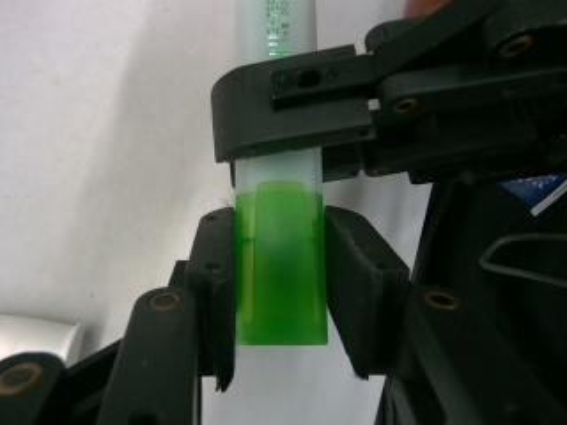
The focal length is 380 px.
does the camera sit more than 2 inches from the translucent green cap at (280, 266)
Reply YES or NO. YES.
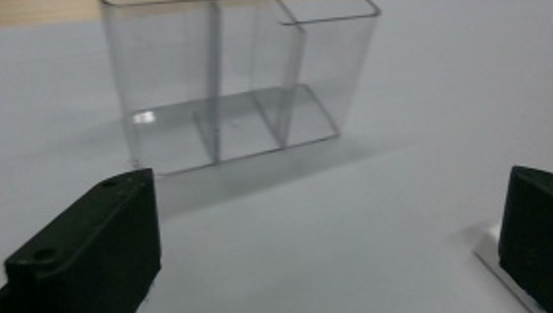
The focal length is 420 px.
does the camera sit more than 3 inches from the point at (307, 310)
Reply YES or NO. YES.
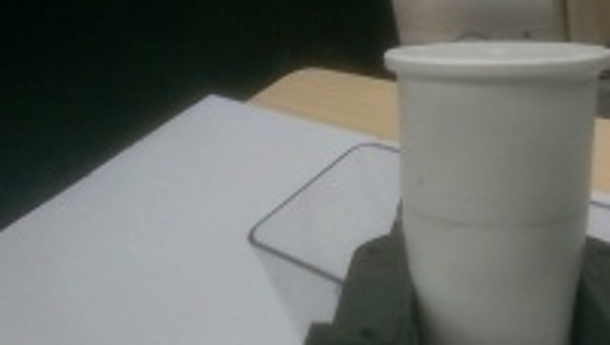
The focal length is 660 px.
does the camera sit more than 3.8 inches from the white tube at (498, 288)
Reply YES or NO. NO.
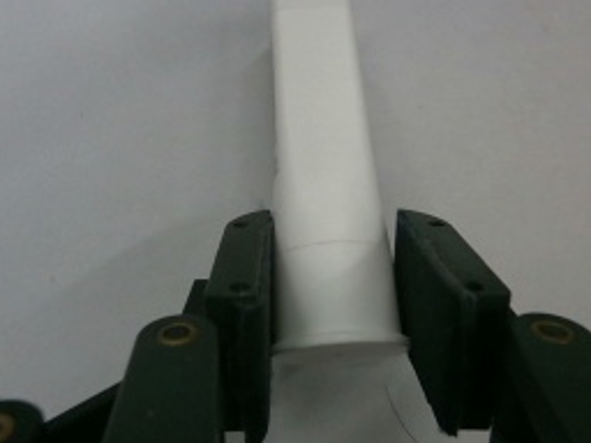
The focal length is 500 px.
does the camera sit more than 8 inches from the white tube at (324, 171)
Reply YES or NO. NO.
